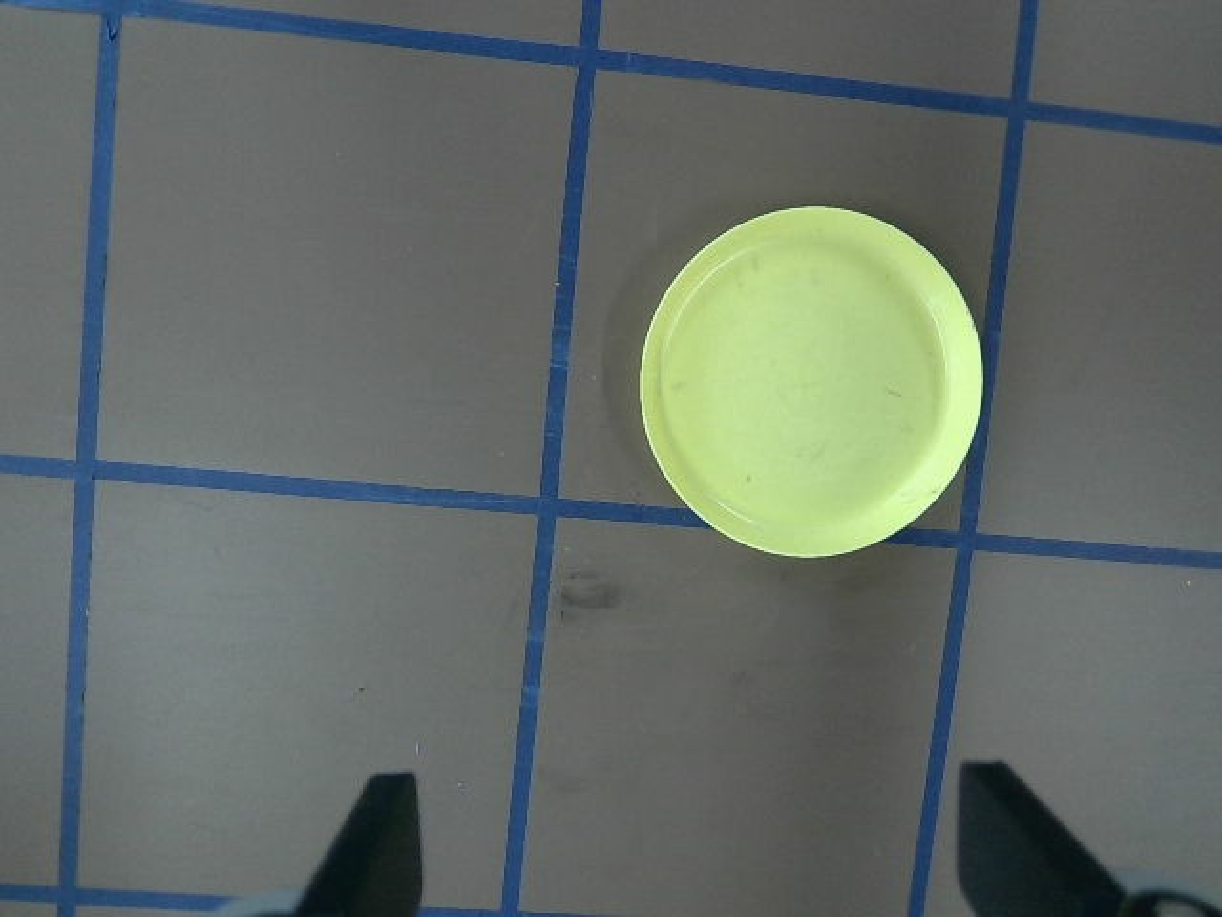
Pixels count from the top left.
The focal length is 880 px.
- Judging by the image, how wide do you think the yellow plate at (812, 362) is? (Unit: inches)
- 7.2 in
